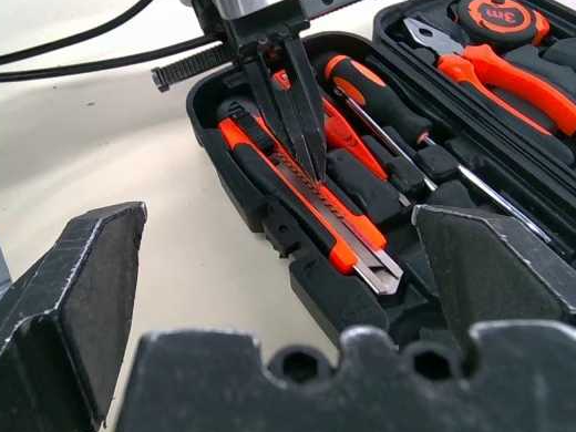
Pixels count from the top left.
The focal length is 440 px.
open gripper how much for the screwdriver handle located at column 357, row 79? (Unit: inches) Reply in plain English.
About 0.9 inches.

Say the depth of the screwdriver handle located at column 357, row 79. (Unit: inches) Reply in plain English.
Maybe 11.1 inches.

